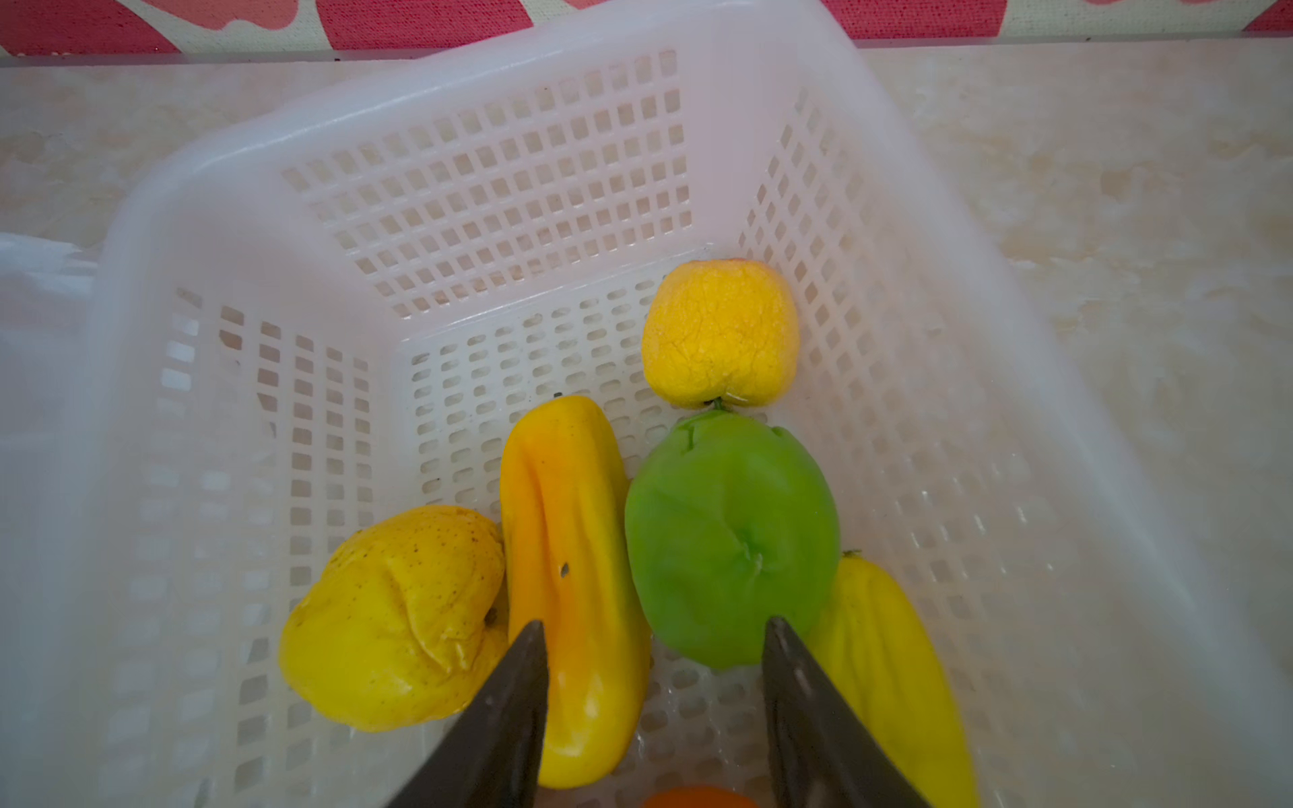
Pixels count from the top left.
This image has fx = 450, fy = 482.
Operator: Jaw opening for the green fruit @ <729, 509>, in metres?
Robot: roughly 0.065 m
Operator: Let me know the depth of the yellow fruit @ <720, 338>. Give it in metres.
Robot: roughly 0.171 m
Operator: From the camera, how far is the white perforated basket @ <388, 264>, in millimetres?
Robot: roughly 218 mm
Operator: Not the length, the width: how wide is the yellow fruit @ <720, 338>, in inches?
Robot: roughly 2.4 in
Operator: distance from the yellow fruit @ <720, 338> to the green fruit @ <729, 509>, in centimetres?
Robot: roughly 6.4 cm
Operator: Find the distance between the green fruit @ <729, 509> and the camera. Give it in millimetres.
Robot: roughly 132 mm
